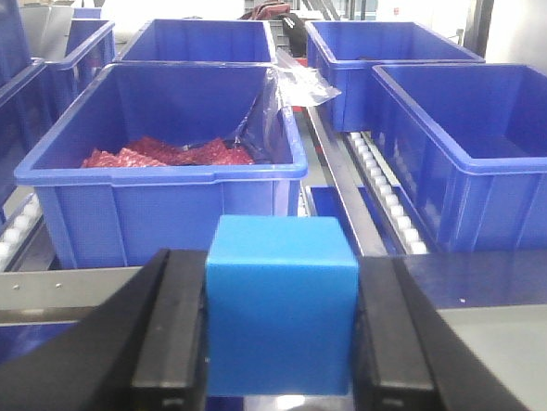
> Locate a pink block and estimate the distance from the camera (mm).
No pink block in view.
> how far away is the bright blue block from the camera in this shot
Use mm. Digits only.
105
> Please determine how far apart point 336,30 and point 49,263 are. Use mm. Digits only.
1024
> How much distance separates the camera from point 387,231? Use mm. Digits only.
771
